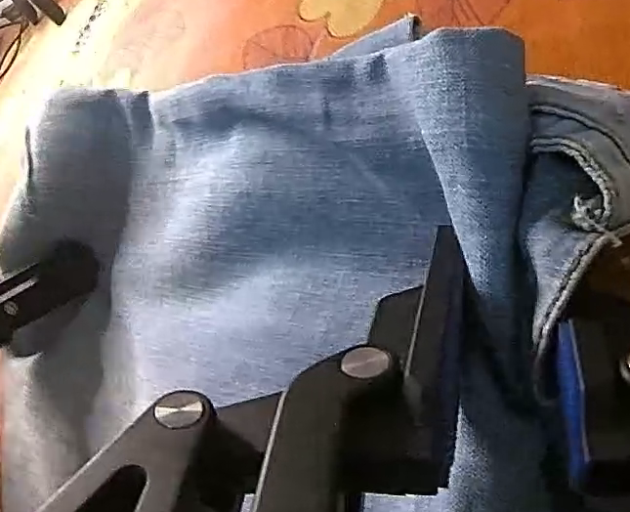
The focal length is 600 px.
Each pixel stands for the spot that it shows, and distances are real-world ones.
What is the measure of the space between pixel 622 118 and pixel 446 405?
0.218 feet

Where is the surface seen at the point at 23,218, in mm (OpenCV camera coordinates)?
(-117, -7, 219)

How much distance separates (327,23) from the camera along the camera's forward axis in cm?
24.5

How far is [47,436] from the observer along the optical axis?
8.73 inches

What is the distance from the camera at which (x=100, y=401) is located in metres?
0.213

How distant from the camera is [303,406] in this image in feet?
0.260

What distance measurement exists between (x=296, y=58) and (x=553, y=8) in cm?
11.6

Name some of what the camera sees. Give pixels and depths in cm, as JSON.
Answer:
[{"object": "hem", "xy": [610, 152], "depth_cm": 10.1}, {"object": "pants", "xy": [298, 182], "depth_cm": 16.2}]

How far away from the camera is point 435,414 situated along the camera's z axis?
0.263 feet

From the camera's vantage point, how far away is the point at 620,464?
6.6cm

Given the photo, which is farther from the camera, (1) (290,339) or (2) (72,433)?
(2) (72,433)

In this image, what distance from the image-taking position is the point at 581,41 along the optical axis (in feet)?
0.531

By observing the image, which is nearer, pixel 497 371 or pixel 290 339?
pixel 497 371

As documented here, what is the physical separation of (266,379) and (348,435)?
0.284 ft

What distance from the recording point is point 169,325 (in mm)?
192

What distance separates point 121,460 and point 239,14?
0.887 ft

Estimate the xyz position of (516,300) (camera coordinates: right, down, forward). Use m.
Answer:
(0.035, 0.009, 0.103)

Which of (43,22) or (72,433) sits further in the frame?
(43,22)
